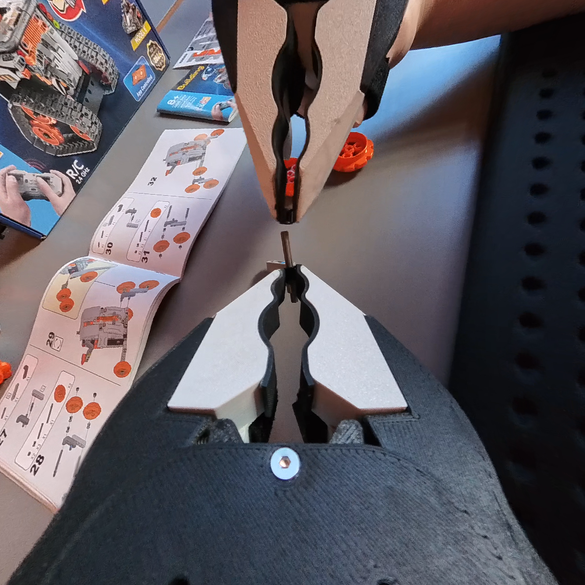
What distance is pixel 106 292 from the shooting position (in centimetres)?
21.1

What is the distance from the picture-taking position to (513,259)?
0.14m

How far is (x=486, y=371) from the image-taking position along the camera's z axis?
12.6 cm

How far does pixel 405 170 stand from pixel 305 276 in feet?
0.50

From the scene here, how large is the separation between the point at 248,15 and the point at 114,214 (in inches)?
9.05

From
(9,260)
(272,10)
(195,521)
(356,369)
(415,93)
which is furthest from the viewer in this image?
(9,260)

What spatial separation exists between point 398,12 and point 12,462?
0.38 meters

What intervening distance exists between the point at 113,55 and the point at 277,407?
0.44m

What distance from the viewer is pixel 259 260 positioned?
0.21 metres

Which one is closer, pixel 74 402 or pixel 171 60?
pixel 74 402

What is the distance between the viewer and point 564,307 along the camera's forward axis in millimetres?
125

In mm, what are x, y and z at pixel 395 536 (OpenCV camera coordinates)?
(17, 41, 41)

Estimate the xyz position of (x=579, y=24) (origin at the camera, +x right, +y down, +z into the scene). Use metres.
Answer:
(0.222, -0.207, 0.190)

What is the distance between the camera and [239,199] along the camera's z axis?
0.24 metres

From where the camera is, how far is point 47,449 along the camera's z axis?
7.38 inches

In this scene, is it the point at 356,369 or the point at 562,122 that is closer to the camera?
the point at 356,369

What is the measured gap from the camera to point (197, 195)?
249mm

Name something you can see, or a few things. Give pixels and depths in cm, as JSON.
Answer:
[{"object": "blue toy box", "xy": [63, 95], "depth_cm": 26.9}, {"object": "thin dark axle", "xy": [286, 248], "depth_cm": 14.4}, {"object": "open instruction booklet", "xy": [142, 253], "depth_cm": 23.5}]
